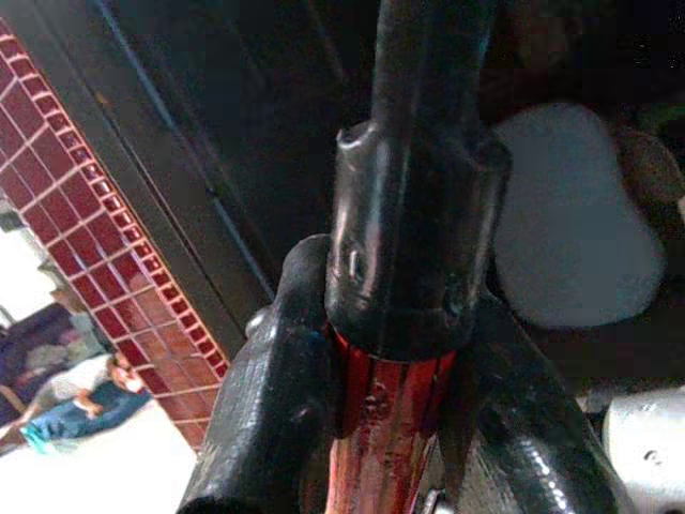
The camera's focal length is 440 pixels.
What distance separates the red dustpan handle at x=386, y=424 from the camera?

Depth: 7.3 centimeters.

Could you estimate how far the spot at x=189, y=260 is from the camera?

Approximately 54.9 centimeters.

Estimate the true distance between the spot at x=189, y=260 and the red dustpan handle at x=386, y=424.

Approximately 51.8 centimeters.

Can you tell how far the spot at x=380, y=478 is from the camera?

About 8.5 centimeters from the camera.

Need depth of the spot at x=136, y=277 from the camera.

It's roughly 53.1 centimeters from the lens.

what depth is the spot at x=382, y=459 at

Estimated at 8.0 centimeters.

